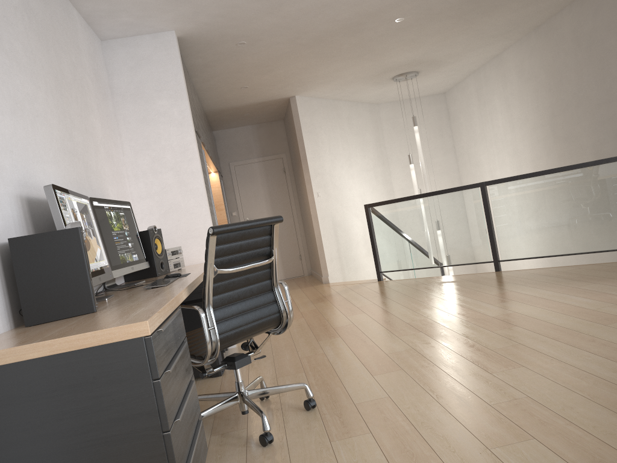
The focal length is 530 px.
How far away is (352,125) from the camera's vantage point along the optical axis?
8.60 meters

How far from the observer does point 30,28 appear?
2758 mm

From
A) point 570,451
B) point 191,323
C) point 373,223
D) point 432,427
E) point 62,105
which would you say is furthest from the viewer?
point 373,223

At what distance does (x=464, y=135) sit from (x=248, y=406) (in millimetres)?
7457

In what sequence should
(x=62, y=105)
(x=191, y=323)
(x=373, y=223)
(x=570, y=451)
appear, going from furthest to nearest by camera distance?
(x=373, y=223) > (x=191, y=323) > (x=62, y=105) > (x=570, y=451)

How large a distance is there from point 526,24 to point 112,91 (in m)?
4.66

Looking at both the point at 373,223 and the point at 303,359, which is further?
the point at 373,223

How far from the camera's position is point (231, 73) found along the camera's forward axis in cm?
596

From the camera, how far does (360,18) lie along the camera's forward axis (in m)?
4.99

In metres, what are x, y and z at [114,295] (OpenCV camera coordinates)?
(-0.97, 0.32, 2.66)

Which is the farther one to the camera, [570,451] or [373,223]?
[373,223]

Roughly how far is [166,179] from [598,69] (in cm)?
445

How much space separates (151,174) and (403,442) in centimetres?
314

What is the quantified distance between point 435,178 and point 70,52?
7.08 m

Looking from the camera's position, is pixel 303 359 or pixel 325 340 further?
pixel 325 340

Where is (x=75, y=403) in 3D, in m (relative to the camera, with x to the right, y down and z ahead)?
(-0.65, 0.48, 1.48)

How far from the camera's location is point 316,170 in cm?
770

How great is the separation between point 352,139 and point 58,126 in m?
6.07

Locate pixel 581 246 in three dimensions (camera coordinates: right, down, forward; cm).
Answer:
(274, 15, 536)

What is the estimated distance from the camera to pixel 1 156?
2.14 metres

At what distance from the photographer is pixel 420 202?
21.0 ft

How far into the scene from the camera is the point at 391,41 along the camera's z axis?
5.88 m

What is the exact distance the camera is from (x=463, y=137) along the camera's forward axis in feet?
29.5
